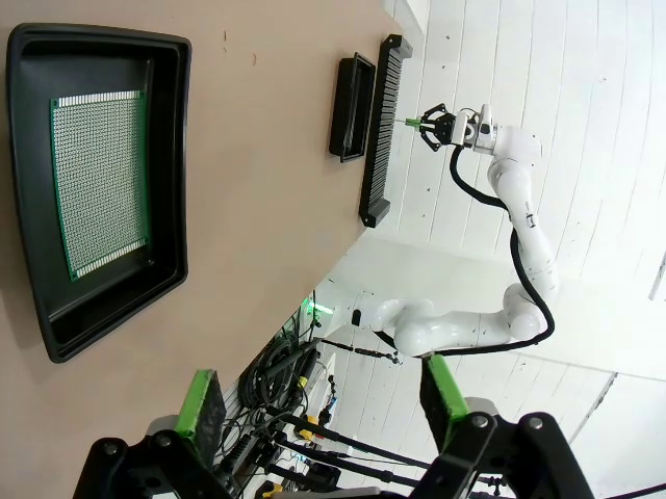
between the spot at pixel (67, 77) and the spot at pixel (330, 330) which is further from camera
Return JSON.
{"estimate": "spot at pixel (330, 330)"}
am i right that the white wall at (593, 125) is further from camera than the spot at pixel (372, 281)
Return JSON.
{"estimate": false}
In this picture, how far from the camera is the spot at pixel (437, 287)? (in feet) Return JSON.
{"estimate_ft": 7.0}
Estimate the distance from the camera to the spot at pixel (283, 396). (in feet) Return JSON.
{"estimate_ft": 3.5}
